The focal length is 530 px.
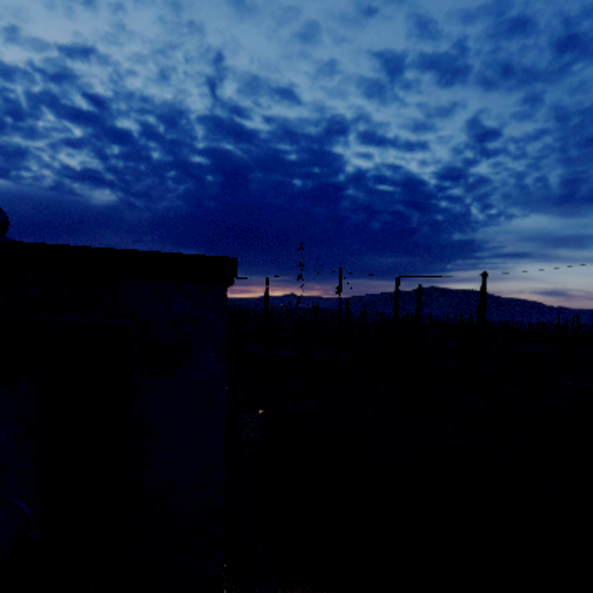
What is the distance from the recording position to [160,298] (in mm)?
5116

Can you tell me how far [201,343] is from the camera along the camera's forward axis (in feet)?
17.0

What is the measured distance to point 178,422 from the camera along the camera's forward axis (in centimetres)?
509

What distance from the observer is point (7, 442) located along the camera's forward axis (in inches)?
142

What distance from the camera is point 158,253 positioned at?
505cm
